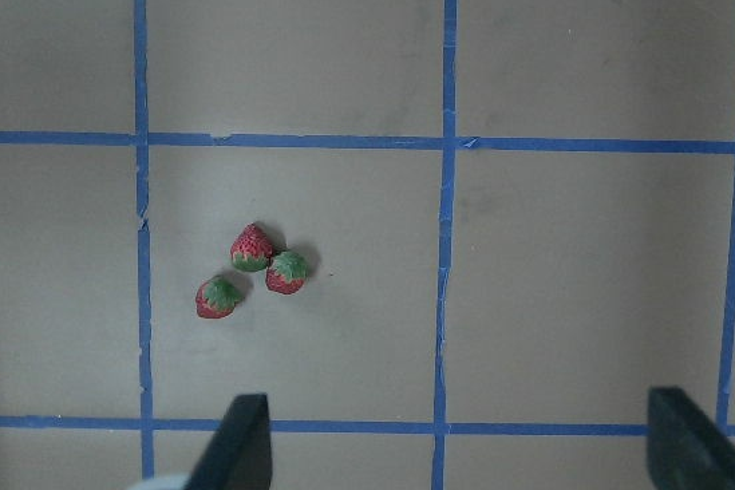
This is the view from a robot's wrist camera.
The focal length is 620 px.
How far does the strawberry seen at column 252, row 252 sit from the gripper fingertips (metres)?
0.340
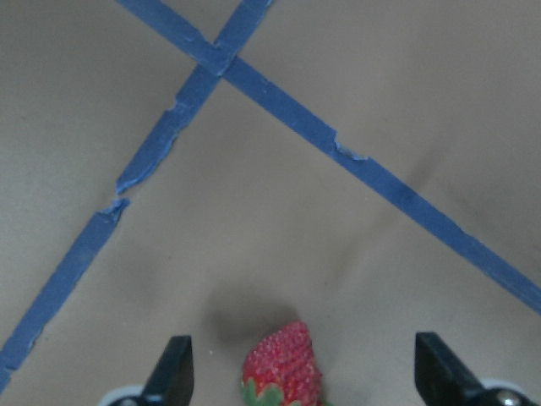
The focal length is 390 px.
How far does the strawberry seen at column 281, row 372 sit from the gripper fingertips (metres)?
0.020
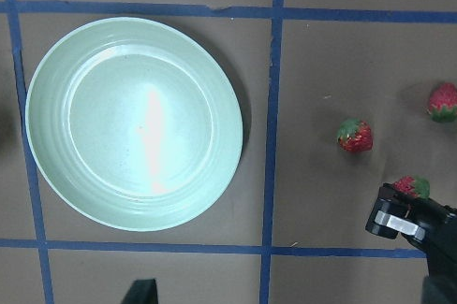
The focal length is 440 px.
How far does the plate seen at column 134, row 120 sit from the gripper fingertips (metres)?
0.305
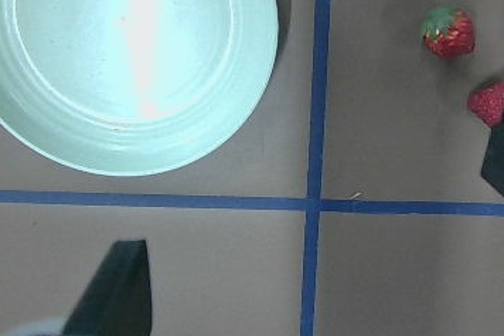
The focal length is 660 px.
How far does the plate seen at column 113, row 24 sit from the gripper fingertips (metres)?
0.303
